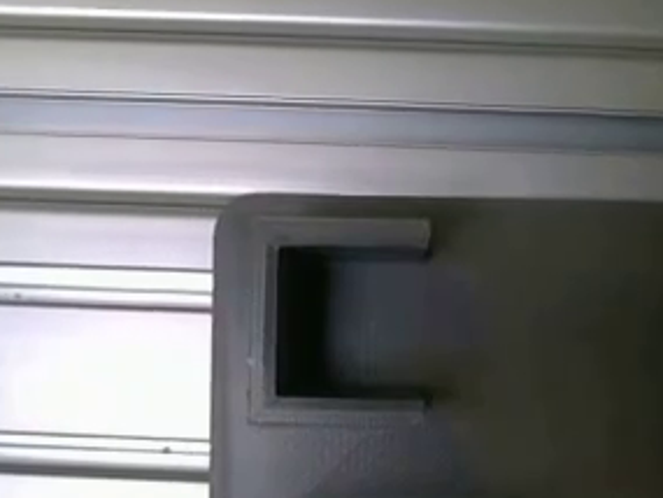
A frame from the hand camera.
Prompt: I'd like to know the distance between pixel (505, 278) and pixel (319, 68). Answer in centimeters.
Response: 6 centimeters

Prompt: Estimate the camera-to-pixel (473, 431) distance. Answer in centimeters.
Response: 20 centimeters

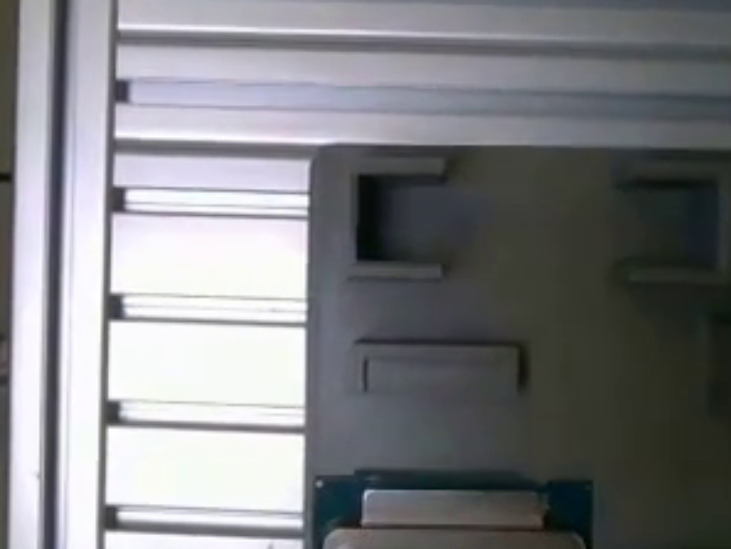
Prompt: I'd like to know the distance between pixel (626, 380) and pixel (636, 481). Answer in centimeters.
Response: 4 centimeters

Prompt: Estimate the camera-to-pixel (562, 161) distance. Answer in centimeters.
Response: 35 centimeters

